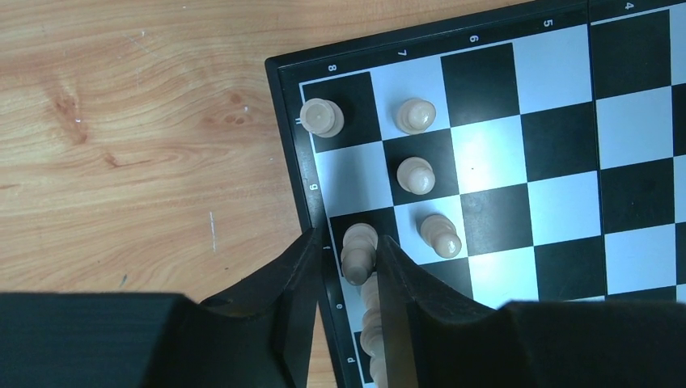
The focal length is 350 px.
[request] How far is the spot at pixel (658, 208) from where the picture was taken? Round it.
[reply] 16 cm
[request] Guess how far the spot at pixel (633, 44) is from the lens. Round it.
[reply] 15 cm
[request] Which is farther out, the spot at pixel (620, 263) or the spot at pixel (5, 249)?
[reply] The spot at pixel (5, 249)
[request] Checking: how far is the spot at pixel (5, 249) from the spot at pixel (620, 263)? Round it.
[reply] 33 cm
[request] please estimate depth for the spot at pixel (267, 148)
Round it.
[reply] 18 cm
